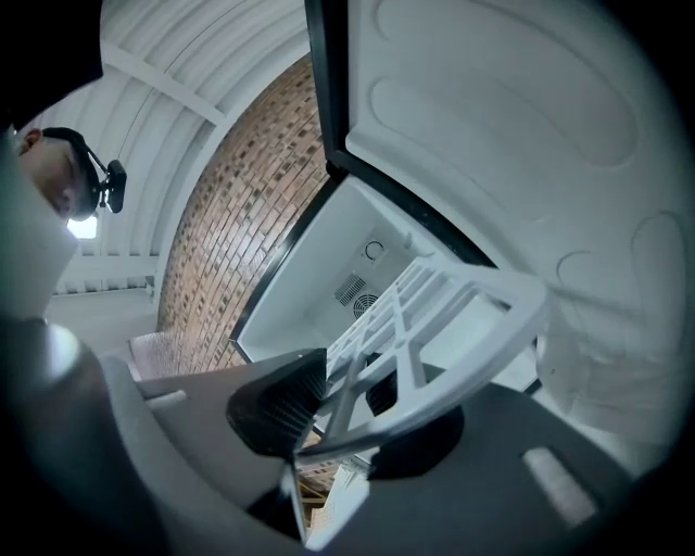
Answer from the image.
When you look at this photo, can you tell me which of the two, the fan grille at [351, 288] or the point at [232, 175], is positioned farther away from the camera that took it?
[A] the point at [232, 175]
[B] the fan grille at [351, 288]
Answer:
A
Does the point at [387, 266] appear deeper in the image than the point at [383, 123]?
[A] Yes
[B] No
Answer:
A
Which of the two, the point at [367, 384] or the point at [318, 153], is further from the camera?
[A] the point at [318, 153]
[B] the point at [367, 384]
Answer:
A
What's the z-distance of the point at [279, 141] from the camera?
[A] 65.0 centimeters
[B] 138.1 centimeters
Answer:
A
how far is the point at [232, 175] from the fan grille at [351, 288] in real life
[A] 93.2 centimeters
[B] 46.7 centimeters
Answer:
A
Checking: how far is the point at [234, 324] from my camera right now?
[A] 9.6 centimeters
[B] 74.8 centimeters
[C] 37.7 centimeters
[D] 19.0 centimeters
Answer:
B
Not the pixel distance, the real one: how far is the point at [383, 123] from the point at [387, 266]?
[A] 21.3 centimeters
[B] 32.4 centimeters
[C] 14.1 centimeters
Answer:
B
